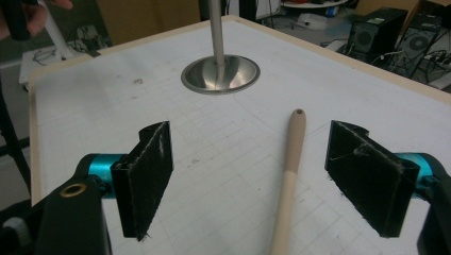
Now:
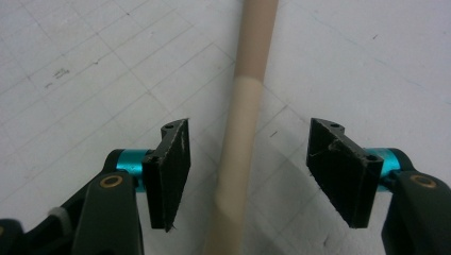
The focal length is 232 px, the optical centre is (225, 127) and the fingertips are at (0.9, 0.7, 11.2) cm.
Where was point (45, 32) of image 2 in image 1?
[186, 141]
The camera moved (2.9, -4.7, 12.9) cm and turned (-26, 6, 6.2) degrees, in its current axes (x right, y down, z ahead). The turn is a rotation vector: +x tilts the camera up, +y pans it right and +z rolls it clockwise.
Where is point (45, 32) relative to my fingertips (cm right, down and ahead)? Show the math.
Same point in image 1: (186, 141)
Lens distortion: small
Without the rotation = (186, 141) rotated by (26, -6, -6.2) degrees = (152, 36)
Shift in x = 152 - 45 = 107 px
Pixels from centre = 152 - 225 = -73 px
Depth = (focal length * move right - pixels from centre * move ahead) / shift = (232 * 2.9 - (-73) * 12.9) / 107 = (672.8 - (-941.7)) / 107 = 1614.5 / 107 = 15.1 cm
Right of the camera ~ -11.9 cm
Down from the camera ~ -6.2 cm
Offset = (right, down, depth) - fingertips = (-11.9, -6.2, 15.1) - (0.9, 0.7, 11.2) = (-12.8, -6.9, 3.9) cm
Would closing now pinch that exact spot? no
